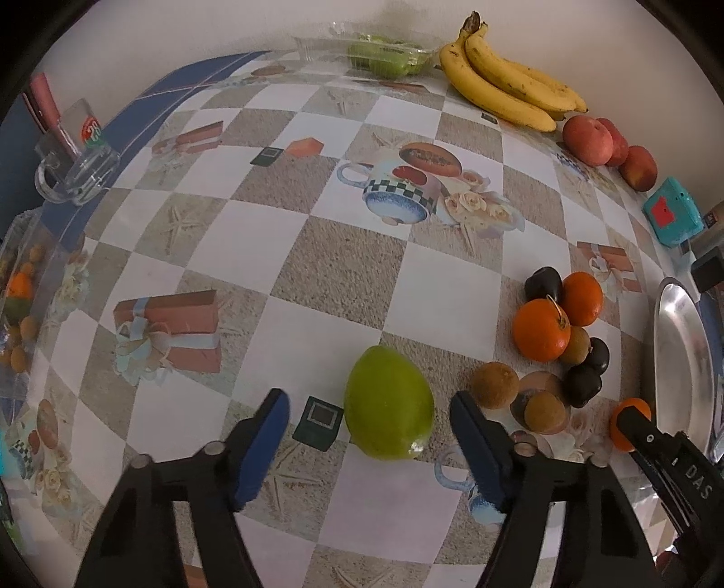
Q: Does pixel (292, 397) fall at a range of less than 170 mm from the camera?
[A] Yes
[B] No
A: [A] Yes
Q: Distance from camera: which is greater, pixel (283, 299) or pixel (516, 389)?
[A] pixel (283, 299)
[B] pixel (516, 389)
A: [A] pixel (283, 299)
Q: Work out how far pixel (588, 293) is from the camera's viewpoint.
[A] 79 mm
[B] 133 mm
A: [B] 133 mm
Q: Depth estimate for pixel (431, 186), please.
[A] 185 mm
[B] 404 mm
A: [A] 185 mm
